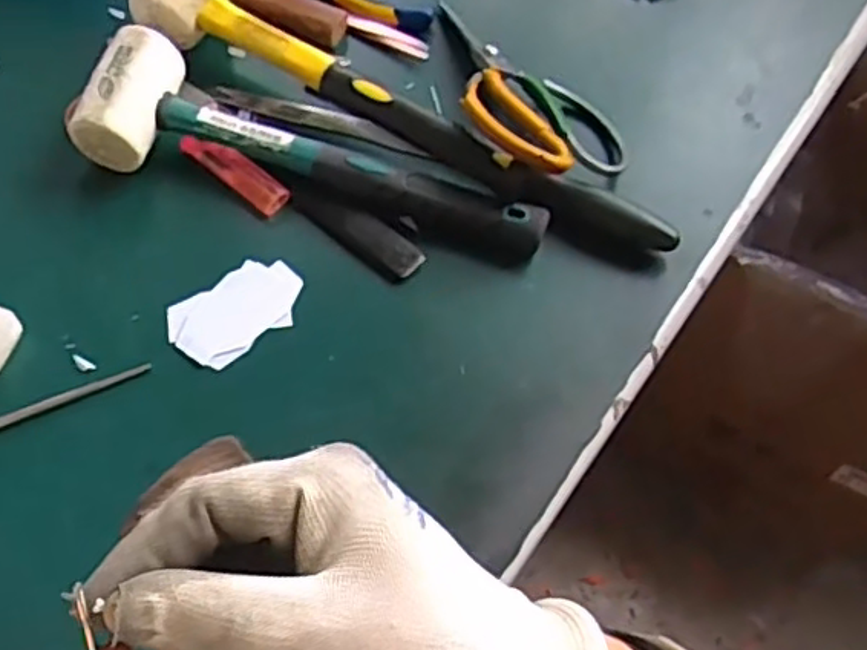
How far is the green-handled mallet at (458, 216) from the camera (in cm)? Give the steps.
Opposite edges: (98, 61), (529, 261)
Real size ≈ 28.3 cm
Size in the image = √((529 − 98)² + (261 − 61)²) = 475 px
Focal length ≈ 850 px
Depth = focal length × real size / size in the image = 850 × 28.3 / 475 = 50.6 cm
